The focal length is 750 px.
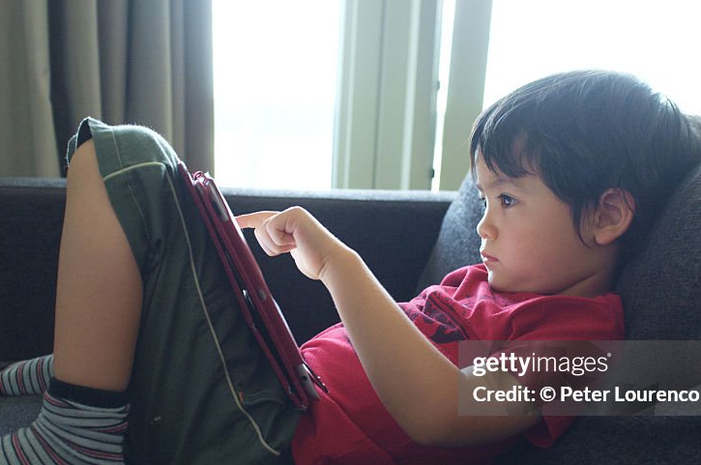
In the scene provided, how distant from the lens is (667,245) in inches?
31.0

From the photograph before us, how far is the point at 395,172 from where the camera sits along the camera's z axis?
208cm

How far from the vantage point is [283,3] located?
2004 mm

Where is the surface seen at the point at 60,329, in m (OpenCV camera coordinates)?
(-0.31, 0.10, 0.79)

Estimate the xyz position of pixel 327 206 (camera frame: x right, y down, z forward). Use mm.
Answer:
(-41, -46, 1341)

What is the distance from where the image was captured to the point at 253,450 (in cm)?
81

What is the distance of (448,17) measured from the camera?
6.77ft

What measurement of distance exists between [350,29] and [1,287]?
1187mm

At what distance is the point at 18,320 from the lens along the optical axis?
4.01 feet

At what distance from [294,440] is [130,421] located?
19 centimetres

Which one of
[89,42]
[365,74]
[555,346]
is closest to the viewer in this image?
[555,346]

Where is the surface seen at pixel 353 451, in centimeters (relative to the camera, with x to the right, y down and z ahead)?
(0, 25, 83)

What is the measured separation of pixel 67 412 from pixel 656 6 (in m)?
1.99

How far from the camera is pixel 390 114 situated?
6.74 ft

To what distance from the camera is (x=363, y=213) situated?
4.43ft

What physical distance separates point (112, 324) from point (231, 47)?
1.33 metres

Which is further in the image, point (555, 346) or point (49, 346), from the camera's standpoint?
point (49, 346)

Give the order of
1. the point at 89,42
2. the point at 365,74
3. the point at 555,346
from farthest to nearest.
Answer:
the point at 365,74 > the point at 89,42 > the point at 555,346

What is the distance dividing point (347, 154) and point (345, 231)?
76cm

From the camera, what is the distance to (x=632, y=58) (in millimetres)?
2197

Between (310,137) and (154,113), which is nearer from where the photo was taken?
(154,113)

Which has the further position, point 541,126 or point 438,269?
point 438,269

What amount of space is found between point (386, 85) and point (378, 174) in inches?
9.4
